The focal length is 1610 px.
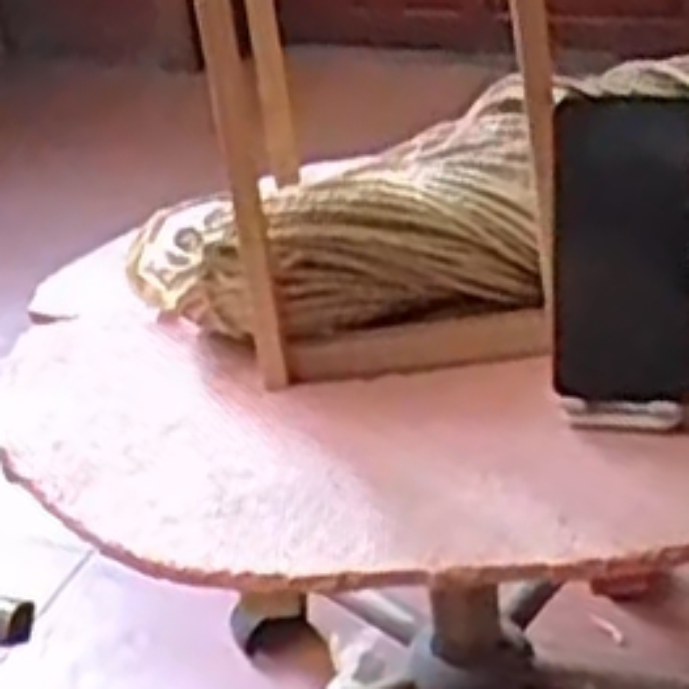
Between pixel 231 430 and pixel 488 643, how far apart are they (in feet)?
1.027

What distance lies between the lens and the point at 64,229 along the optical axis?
1.926 metres

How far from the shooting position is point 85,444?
92.8cm

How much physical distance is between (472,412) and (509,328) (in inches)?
3.03

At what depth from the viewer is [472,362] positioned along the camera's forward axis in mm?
939

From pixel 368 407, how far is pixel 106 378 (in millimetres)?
180

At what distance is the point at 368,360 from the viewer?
939mm

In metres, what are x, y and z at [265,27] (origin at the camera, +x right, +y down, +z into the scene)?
(-0.049, -0.197, 0.990)

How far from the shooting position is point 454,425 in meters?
0.877

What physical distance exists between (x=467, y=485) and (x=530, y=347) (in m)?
0.133

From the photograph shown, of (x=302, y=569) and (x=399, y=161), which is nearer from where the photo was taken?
(x=302, y=569)

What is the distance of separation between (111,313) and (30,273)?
826 mm

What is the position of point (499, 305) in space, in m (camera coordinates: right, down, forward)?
(0.091, -0.023, 0.947)

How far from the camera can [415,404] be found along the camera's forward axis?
907 mm

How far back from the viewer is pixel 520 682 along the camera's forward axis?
1116 mm

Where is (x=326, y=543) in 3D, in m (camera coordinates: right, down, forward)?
(-0.009, 0.098, 0.799)

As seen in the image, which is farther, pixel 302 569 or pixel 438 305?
pixel 438 305

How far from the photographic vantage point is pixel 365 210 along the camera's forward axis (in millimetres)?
927

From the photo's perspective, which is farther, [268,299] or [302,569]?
[268,299]

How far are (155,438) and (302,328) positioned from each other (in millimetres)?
105

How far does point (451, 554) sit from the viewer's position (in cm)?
78.6
